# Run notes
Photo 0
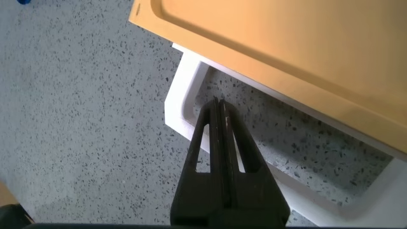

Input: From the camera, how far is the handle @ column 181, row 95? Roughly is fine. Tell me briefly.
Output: It's 14 cm away.
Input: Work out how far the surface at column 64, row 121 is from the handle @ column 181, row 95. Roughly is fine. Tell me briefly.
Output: ~21 cm
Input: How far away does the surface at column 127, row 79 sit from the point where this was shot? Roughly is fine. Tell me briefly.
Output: The camera is 22 cm from the surface at column 127, row 79.
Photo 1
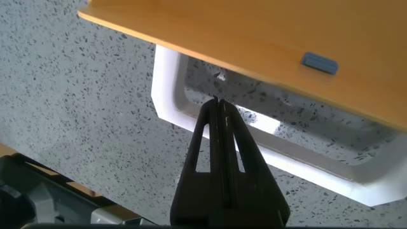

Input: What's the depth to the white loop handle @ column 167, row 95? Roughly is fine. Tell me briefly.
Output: The depth is 13 cm.
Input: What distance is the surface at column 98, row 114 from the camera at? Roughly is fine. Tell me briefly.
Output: 20 cm from the camera.
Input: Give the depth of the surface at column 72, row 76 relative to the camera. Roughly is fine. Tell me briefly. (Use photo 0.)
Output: Its depth is about 26 cm.
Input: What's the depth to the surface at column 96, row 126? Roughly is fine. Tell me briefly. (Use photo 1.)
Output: Depth: 21 cm.
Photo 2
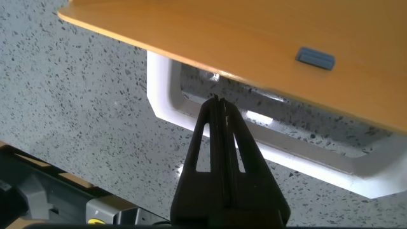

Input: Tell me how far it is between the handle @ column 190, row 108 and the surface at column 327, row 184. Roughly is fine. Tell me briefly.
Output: 12 cm
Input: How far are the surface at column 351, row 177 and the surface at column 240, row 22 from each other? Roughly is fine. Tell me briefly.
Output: 12 cm
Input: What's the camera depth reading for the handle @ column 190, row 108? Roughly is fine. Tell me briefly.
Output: That's 14 cm.
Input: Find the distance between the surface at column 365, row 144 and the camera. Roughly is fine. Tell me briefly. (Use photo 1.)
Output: Estimated at 13 cm.
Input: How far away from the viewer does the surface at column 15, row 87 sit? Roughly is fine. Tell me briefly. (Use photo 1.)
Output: Around 22 cm.
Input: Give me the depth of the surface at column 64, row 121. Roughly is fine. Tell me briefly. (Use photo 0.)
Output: Roughly 27 cm from the viewpoint.
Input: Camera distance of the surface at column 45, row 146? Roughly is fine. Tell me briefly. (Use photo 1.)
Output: Close to 26 cm.
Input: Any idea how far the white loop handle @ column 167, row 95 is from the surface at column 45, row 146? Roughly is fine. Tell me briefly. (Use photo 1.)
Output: Approximately 23 cm.
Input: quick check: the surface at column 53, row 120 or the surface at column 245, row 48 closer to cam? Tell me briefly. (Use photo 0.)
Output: The surface at column 245, row 48 is closer.
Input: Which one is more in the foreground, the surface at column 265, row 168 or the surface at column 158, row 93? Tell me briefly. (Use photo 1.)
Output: the surface at column 265, row 168
